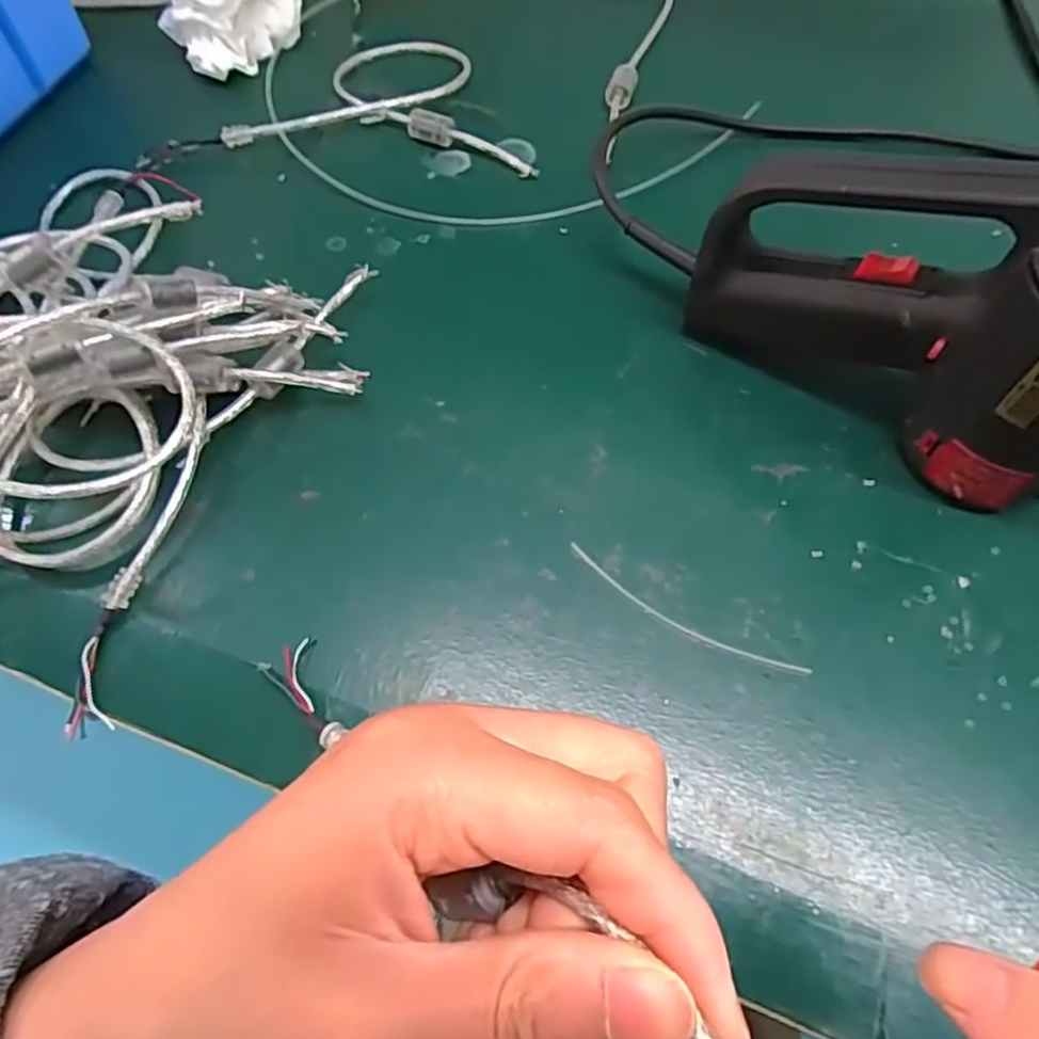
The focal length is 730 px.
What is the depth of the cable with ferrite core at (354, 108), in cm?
44.9
